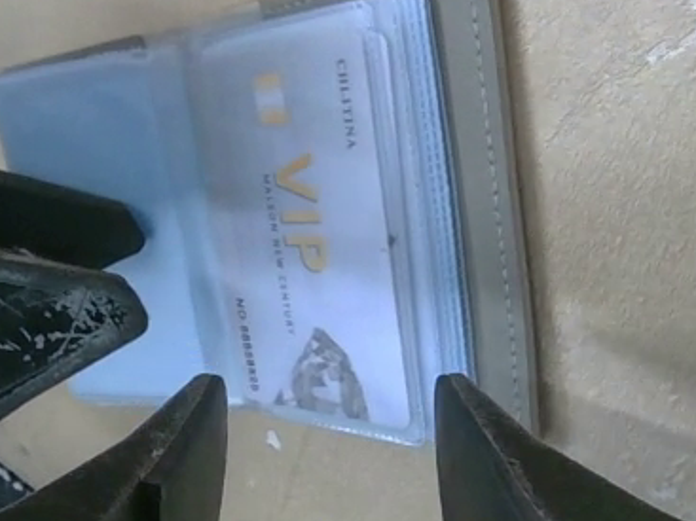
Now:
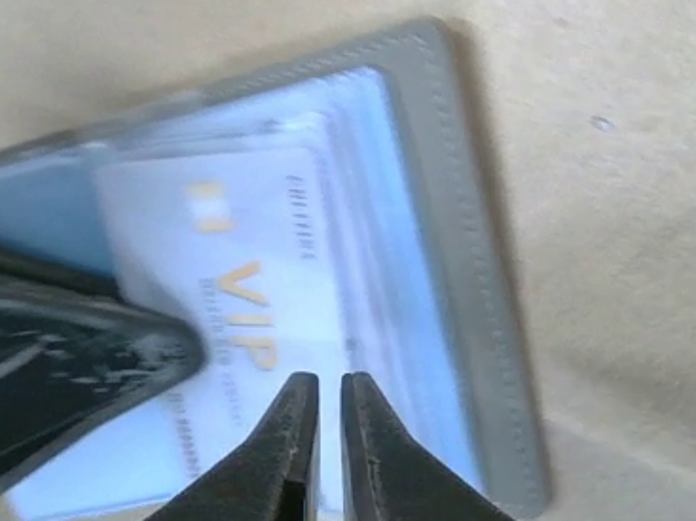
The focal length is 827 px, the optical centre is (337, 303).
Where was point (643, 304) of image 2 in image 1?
[578, 164]
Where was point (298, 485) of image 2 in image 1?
on the gripper
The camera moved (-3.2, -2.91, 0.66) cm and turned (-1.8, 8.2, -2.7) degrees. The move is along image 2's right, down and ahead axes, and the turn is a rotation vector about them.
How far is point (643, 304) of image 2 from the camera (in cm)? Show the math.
Same point in image 1: (578, 164)
Lens distortion: small
Corrected for the turn = (578, 164) rotated by (1.8, -8.2, 2.7) degrees = (462, 150)
Disparity in x = 462 - 643 = -181 px
Pixels from centre = 462 - 337 = 125 px
Depth = (focal length * move right - pixels from centre * move ahead) / disparity = (827 * (-3.2) - 125 * 0.66) / (-181) = (-2646.4 - 82.5) / (-181) = -2728.9 / (-181) = 15.1 cm
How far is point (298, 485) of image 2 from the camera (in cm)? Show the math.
Same point in image 1: it moves with the camera, so can't triangulate
Depth: about 9.4 cm
